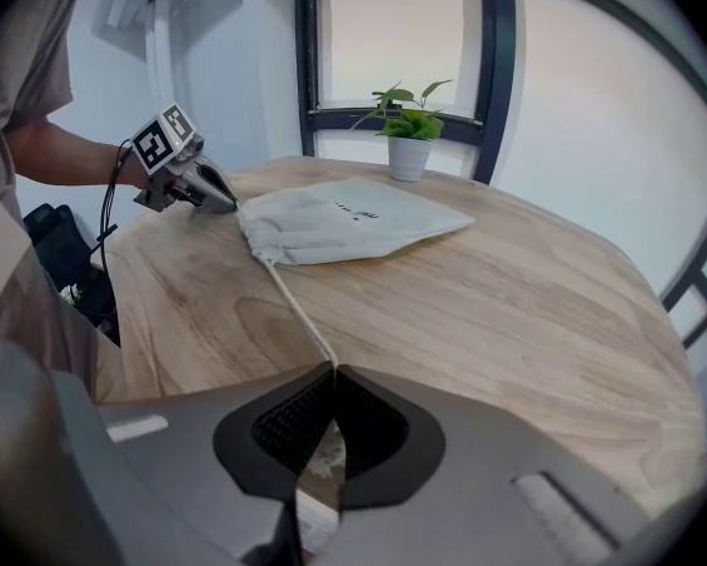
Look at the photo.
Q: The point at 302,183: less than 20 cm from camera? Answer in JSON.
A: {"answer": false}
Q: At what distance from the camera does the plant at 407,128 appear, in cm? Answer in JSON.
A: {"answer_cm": 31.8}
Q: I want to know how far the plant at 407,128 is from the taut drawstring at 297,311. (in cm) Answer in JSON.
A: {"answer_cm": 41.1}
